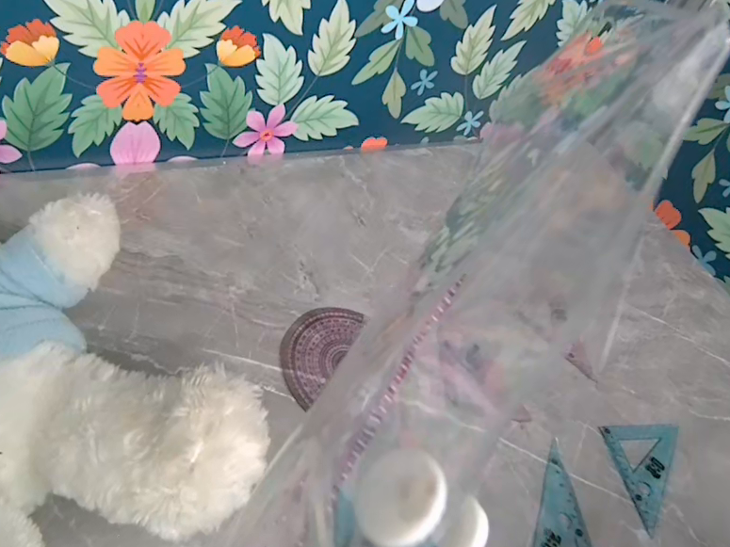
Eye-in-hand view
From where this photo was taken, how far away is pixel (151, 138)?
54 centimetres, roughly.
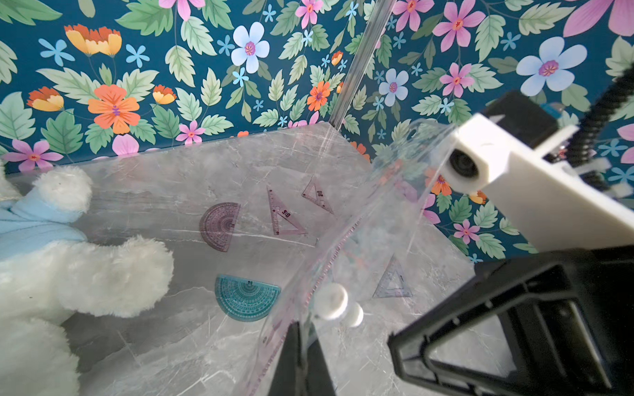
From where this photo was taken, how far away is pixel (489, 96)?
53 centimetres, roughly.
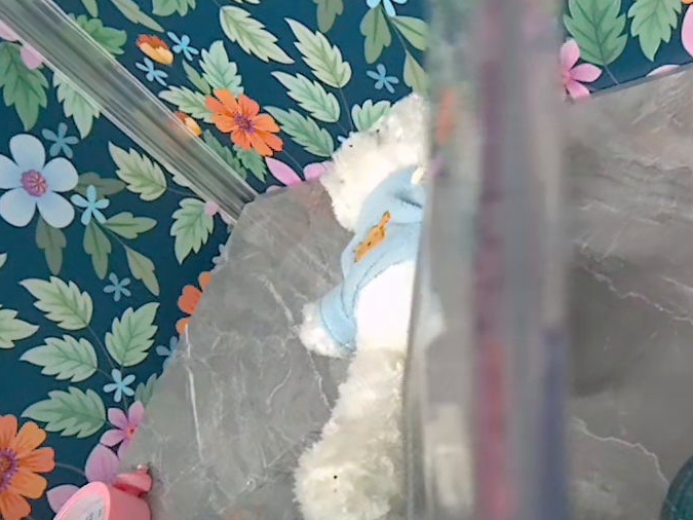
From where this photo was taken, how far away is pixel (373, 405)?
41 centimetres, roughly.
